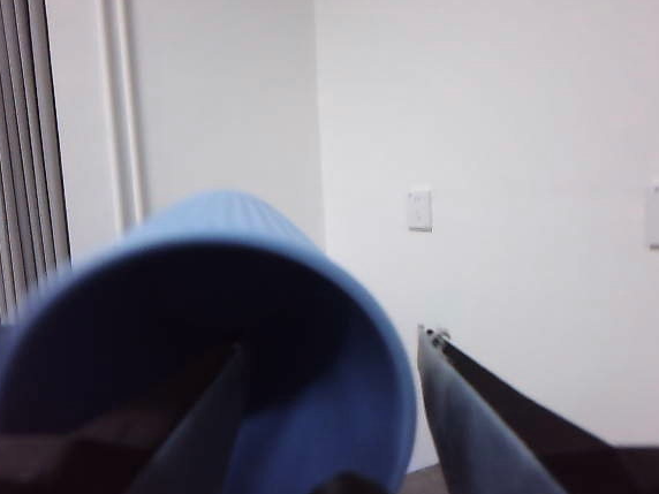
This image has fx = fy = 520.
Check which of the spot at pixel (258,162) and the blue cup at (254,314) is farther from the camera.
The spot at pixel (258,162).

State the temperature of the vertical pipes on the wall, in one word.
Unknown

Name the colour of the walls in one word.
White

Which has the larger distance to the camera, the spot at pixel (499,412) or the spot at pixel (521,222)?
The spot at pixel (521,222).

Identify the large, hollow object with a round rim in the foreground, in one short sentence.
It is a cup.

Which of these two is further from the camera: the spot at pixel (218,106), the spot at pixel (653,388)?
The spot at pixel (218,106).

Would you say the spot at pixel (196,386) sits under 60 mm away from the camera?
No.

